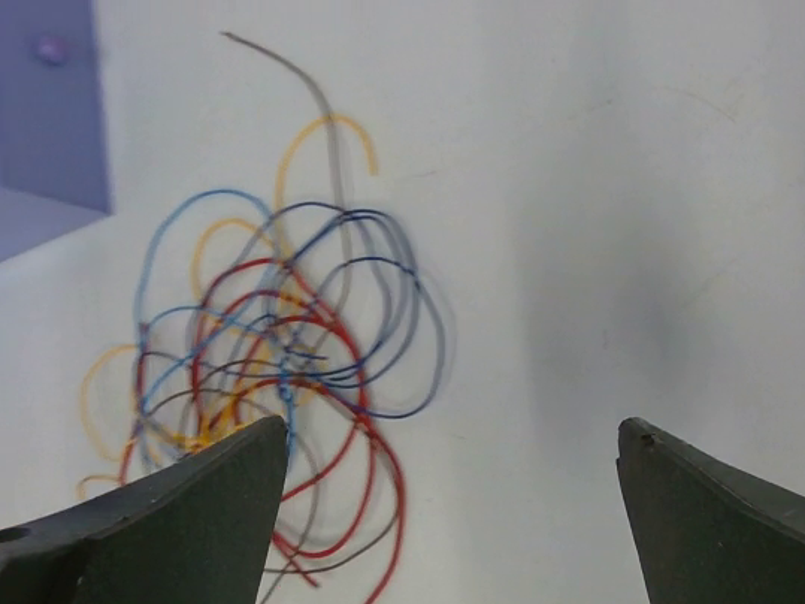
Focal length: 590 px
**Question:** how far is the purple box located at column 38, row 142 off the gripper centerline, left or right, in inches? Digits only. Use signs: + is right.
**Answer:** -10.8

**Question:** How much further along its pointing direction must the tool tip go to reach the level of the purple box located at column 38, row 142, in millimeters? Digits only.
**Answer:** 271

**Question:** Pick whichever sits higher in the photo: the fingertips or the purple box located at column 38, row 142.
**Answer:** the purple box located at column 38, row 142

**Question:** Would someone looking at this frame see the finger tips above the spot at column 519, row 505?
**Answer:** yes

